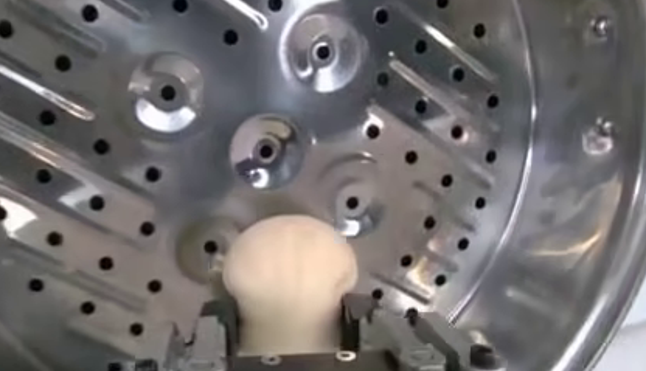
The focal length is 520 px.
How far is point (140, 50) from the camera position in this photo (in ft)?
0.673

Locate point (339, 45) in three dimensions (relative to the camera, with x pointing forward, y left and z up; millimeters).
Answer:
(234, -7, 63)

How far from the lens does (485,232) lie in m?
0.278

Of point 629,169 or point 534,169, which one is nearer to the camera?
point 629,169

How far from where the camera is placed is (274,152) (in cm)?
23.4

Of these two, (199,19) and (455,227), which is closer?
(199,19)

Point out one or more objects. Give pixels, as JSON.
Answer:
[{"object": "baozi", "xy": [291, 273]}]

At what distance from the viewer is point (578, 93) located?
9.77 inches

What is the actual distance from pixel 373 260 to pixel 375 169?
0.045 m

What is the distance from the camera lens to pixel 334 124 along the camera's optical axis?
24.1cm

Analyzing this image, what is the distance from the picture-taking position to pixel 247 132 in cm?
22.7

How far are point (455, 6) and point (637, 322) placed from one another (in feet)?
1.407

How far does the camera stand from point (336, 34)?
232 millimetres

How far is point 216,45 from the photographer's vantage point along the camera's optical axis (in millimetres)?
215

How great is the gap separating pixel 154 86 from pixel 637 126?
19.9cm

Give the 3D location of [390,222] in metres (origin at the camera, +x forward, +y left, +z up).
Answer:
(0.260, -0.033, -0.018)

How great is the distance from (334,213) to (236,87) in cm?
7.5

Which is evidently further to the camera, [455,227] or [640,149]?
[455,227]
